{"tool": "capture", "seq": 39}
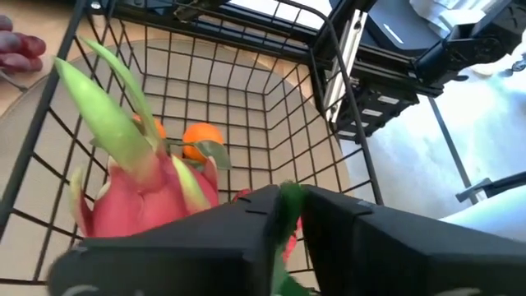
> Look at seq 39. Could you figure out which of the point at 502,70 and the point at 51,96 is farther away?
point at 502,70
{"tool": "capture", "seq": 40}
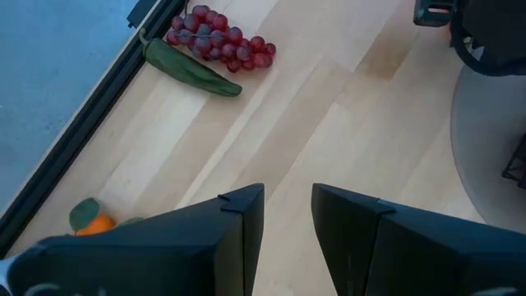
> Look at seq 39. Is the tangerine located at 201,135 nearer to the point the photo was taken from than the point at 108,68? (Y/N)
Y.
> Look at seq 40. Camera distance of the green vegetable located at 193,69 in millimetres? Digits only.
334
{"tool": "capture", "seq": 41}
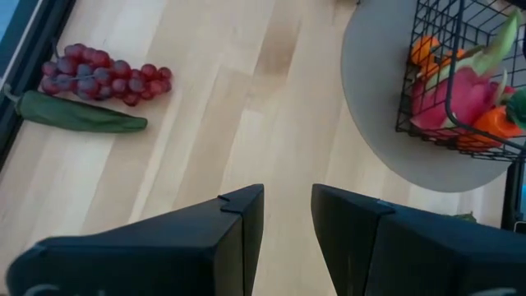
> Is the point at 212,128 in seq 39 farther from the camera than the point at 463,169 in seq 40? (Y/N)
N.
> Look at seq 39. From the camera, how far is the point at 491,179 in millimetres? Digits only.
1673
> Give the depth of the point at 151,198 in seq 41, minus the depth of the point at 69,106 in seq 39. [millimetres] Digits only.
44
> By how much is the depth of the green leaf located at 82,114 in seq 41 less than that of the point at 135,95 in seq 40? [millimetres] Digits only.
50
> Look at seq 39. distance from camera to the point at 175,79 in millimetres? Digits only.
347
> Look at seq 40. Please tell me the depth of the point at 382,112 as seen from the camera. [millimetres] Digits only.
358
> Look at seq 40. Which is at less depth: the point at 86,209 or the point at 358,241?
point at 358,241
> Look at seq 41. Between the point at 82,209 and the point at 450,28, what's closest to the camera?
point at 82,209
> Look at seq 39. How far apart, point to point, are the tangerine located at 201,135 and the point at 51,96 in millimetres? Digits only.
139
